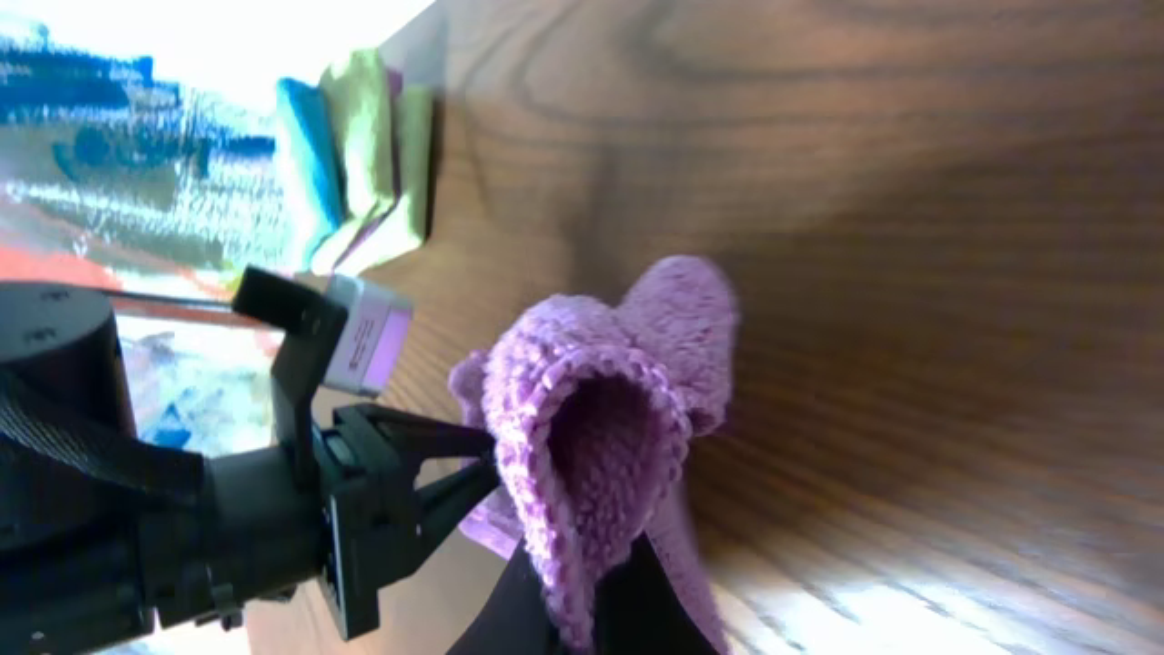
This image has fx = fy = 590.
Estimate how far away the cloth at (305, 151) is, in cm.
42.3
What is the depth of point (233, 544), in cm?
20.7
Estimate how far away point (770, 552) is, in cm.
18.2
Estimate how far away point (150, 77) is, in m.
0.917
